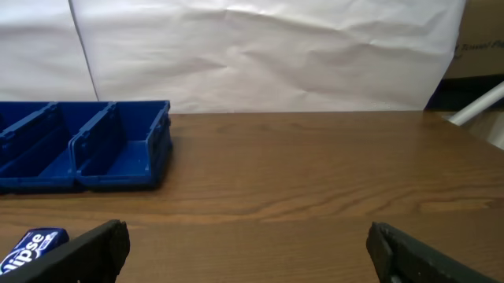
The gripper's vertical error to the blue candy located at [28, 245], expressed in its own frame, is 13.2 cm down.
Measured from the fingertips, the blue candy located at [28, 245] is 27.3 cm away.
